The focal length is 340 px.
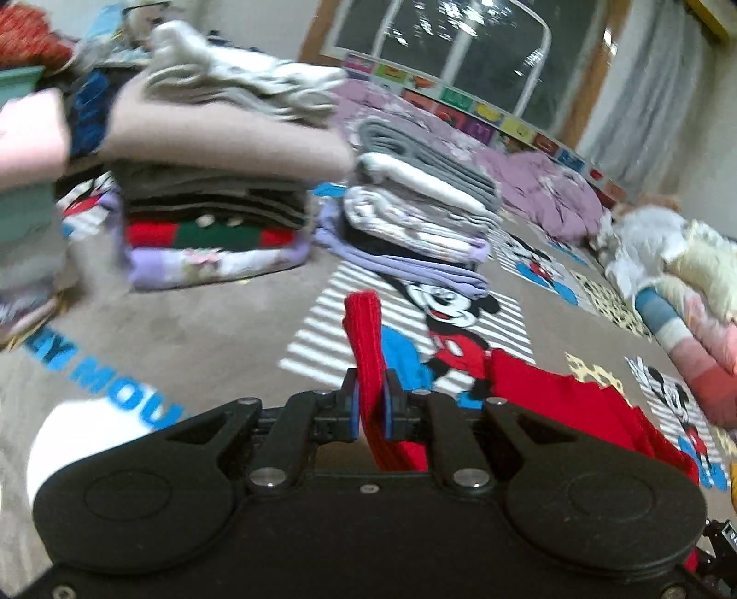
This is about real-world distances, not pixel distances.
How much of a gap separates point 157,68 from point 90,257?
0.711 ft

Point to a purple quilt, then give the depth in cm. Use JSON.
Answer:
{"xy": [544, 184], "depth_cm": 137.8}

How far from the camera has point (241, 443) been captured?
0.251 ft

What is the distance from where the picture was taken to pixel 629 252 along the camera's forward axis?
3.324 feet

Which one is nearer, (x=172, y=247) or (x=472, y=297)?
(x=172, y=247)

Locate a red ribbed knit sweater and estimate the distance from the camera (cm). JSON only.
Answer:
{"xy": [561, 406], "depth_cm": 35.3}

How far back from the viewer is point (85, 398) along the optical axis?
173 millimetres

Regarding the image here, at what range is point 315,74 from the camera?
0.289 meters

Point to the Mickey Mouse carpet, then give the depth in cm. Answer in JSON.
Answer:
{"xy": [221, 332], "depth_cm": 28.4}

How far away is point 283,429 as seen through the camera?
7.9 centimetres

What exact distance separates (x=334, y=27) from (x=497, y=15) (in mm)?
834

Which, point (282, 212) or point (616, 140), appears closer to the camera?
point (282, 212)

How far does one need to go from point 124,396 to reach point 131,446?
184mm

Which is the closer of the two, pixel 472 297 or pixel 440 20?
pixel 472 297

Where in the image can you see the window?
(460, 41)

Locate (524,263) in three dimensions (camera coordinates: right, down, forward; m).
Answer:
(0.379, -0.083, 0.786)

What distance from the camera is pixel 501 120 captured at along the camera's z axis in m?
1.456

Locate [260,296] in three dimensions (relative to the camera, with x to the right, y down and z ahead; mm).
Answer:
(-115, -1, 346)

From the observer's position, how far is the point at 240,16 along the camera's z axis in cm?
131.1

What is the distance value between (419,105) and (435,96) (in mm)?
93

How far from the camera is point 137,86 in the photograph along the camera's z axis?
7.56 inches
